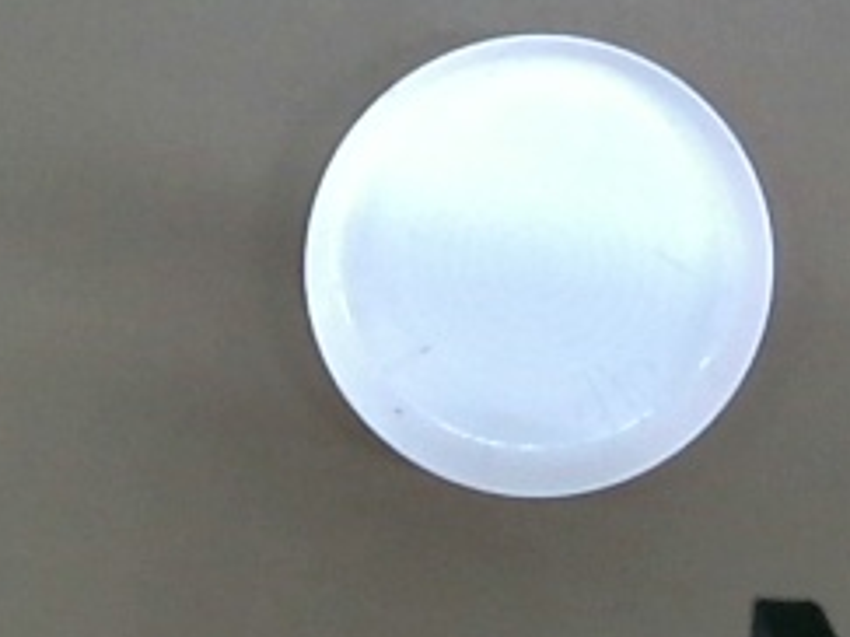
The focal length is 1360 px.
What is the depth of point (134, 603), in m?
0.563
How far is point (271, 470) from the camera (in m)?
0.559
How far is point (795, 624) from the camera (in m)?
0.137
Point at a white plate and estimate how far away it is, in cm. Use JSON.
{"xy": [536, 229], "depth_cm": 54.8}
